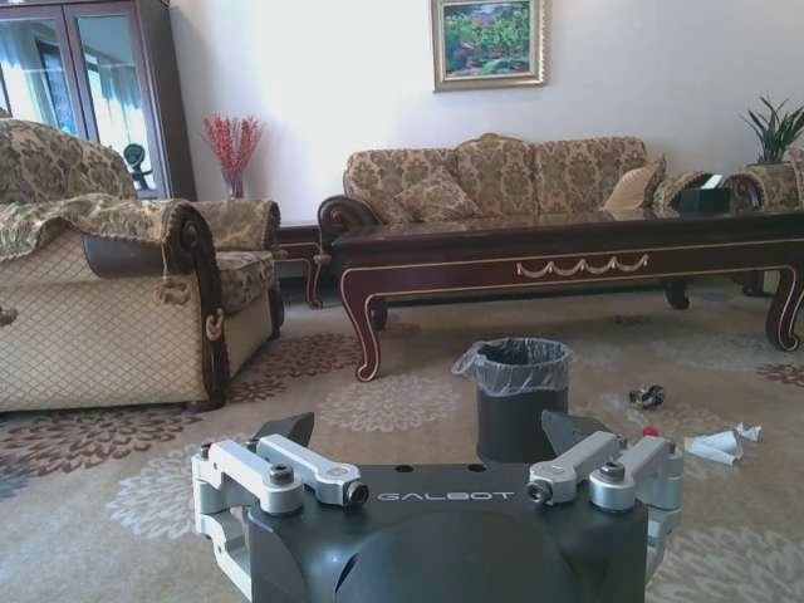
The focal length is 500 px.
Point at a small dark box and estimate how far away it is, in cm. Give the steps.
Location: (696, 200)
Edges: (679, 201), (730, 201)
Size in the image = 730 - 679 = 51 px
True size ≈ 17.9 cm
Distance from the camera = focal length * true size / size in the image = 500 * 17.9 / 51 = 175.5 cm
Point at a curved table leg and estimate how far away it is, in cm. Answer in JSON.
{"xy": [780, 325], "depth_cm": 176.4}
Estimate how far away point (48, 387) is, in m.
1.526
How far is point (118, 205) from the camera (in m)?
1.337
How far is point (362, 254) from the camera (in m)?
1.670
